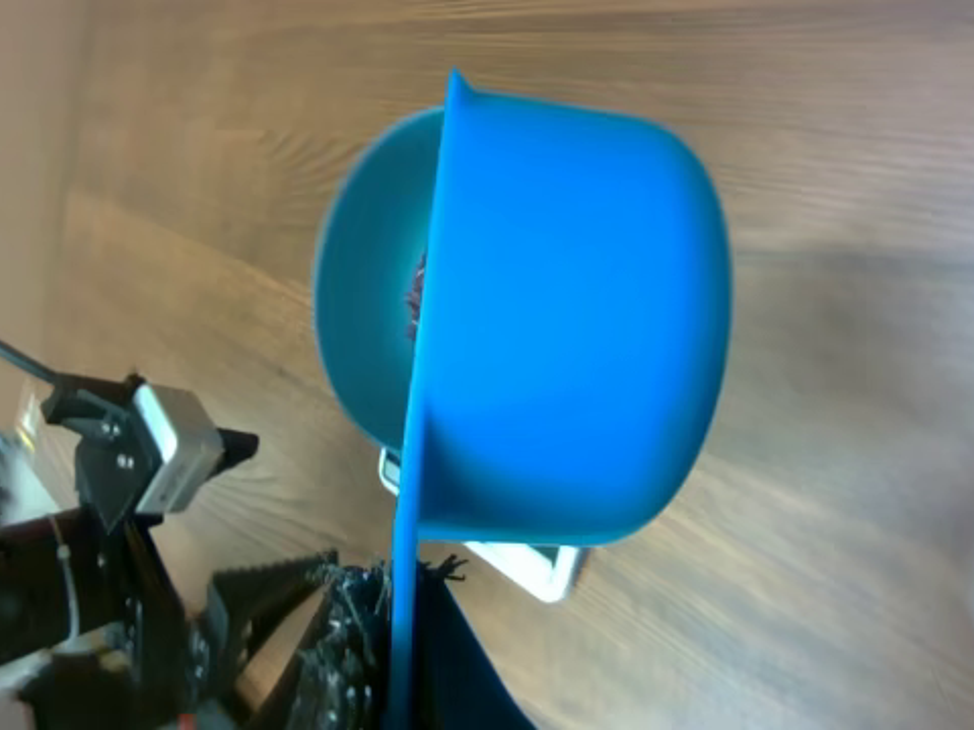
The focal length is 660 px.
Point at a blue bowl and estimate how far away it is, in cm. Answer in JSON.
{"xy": [374, 240], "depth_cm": 38.1}
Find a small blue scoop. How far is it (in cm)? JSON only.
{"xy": [571, 335], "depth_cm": 9.6}
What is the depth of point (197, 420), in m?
0.28
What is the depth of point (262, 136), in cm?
59.4
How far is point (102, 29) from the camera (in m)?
0.86
